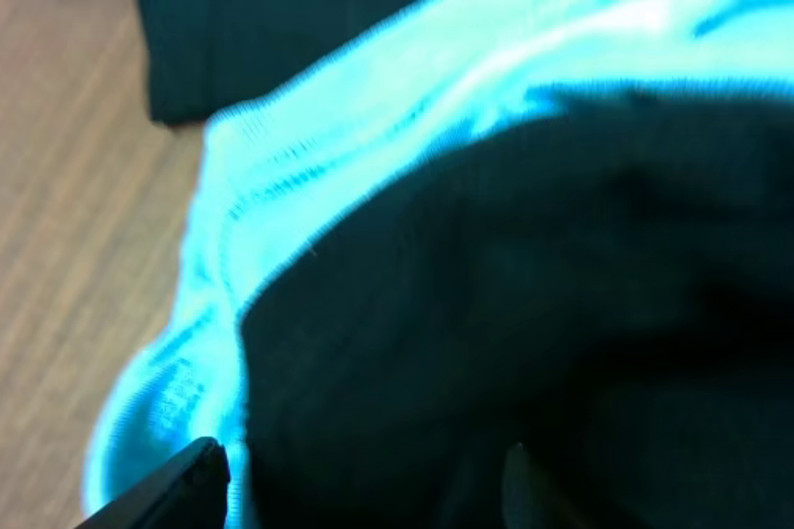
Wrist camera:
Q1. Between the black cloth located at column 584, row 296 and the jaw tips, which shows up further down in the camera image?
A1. the jaw tips

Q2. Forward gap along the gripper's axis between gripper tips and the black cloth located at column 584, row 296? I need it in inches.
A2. 1.0

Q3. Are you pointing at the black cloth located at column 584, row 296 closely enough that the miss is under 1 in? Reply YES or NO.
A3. NO

